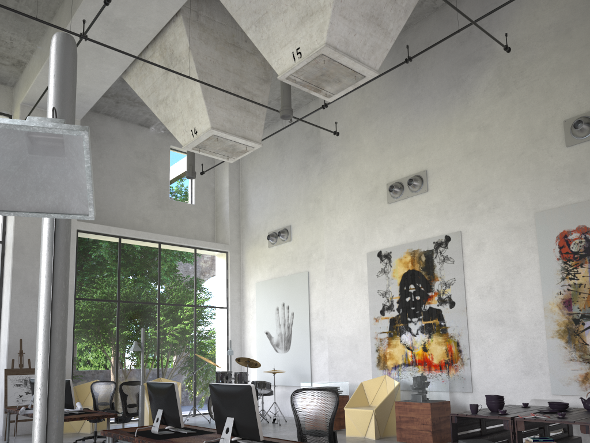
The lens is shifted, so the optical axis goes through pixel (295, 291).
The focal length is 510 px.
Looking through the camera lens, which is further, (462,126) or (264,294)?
(264,294)

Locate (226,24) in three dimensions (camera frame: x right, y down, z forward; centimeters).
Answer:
(-135, -527, 999)

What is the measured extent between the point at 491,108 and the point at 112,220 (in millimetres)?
10098

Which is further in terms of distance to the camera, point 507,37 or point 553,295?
point 507,37

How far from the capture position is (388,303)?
10.8m

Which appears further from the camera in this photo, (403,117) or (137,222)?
(137,222)

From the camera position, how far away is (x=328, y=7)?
7.09 metres

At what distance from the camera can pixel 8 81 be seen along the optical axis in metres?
12.6

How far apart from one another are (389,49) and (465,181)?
3001 mm

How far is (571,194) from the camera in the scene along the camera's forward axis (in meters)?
8.16

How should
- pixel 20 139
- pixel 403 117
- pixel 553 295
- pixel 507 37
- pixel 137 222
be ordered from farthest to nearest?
1. pixel 137 222
2. pixel 20 139
3. pixel 403 117
4. pixel 507 37
5. pixel 553 295

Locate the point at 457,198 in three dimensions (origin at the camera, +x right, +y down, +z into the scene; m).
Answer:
(3.13, -1.79, 9.74)

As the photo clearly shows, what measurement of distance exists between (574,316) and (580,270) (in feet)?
2.40

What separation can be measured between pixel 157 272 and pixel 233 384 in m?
31.5

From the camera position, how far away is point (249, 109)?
10.1m

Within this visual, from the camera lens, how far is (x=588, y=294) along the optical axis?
25.7 feet

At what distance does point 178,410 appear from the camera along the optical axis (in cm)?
528

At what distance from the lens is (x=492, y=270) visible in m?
9.10

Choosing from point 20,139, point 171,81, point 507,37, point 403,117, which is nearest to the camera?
point 507,37

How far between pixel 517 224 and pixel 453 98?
2.98 meters

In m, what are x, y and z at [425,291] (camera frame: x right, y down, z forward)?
(2.61, -0.02, 10.12)

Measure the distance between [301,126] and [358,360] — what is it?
22.6 ft

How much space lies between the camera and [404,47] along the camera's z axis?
11.0 m
